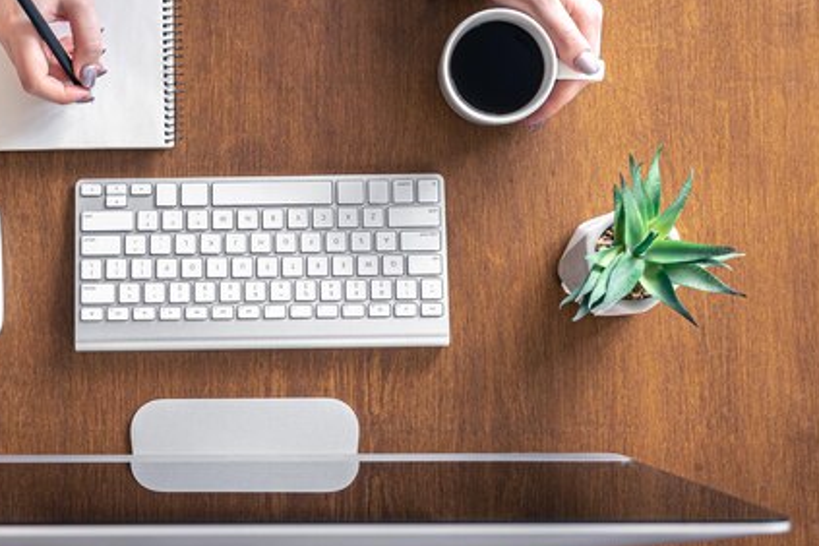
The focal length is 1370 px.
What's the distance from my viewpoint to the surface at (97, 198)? Approx. 39.6 inches
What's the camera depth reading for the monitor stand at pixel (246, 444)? Approx. 39.2 inches
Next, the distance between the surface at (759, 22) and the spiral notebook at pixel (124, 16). Approx. 18.6 inches
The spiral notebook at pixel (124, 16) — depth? Approx. 39.5 inches
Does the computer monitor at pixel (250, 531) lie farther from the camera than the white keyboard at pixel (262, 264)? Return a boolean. False
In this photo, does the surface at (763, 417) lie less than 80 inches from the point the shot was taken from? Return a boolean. True
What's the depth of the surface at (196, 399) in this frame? Approx. 39.5 inches
